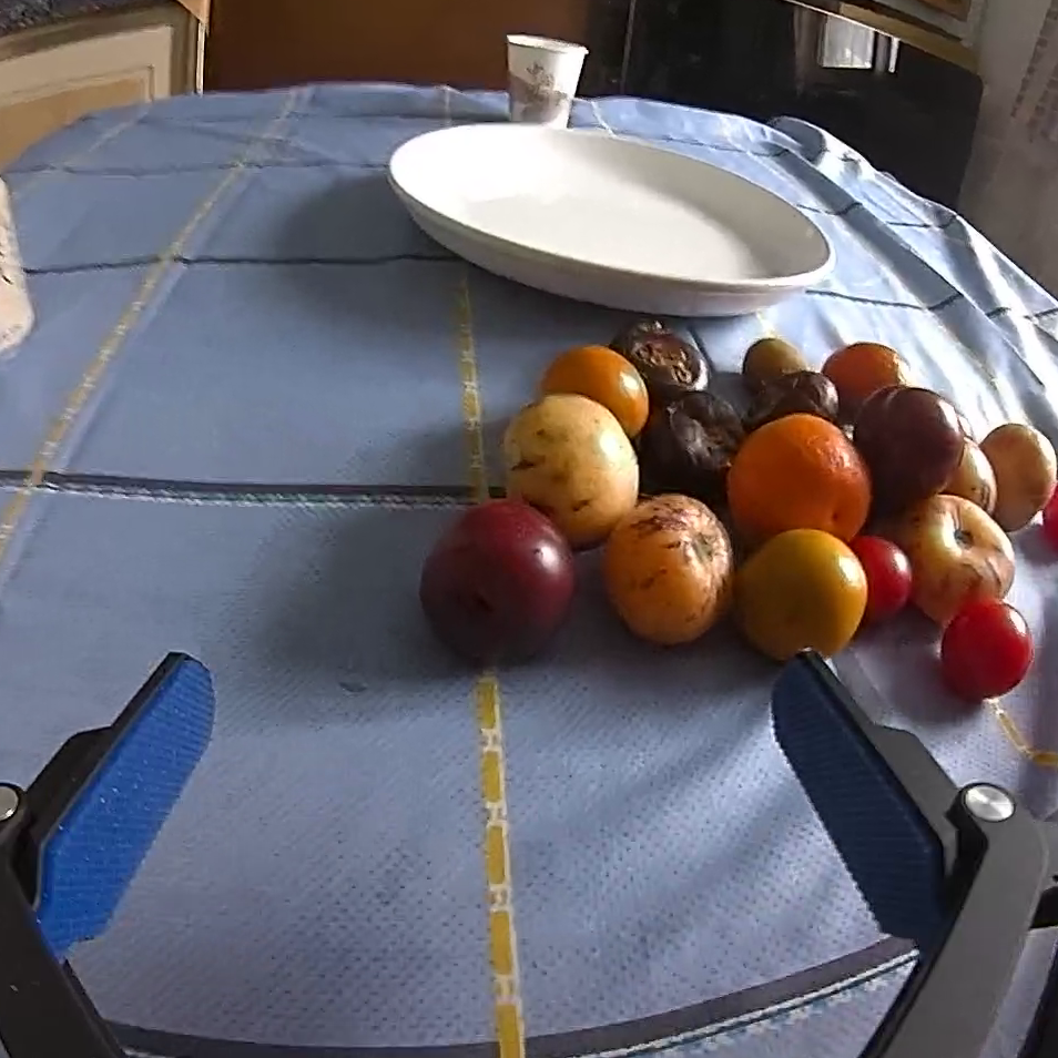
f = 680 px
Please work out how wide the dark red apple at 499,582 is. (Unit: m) Approx. 0.036 meters
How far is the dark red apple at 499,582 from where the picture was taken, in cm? Approx. 15.8 centimeters
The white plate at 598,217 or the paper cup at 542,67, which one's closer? The white plate
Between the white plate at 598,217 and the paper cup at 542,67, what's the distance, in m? Approx. 0.235 meters
